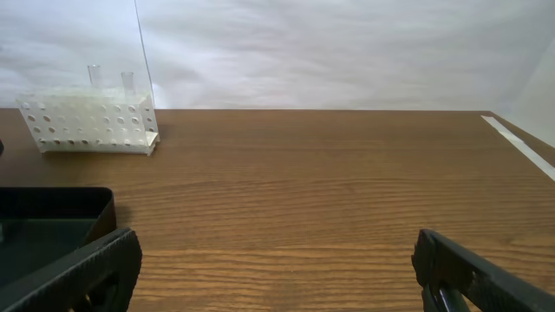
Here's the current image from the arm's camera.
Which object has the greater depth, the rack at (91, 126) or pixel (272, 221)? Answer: The rack at (91, 126).
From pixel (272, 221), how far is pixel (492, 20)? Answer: 60.8 centimeters.
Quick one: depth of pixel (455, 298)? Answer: 8.0 centimeters.
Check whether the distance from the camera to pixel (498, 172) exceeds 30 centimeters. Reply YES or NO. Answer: YES.
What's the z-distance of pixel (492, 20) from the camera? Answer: 56.6 centimeters.
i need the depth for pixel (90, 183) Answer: 39.0 centimeters.
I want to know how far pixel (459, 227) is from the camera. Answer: 34.6 centimeters.
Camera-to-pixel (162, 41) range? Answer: 54.1 centimeters.
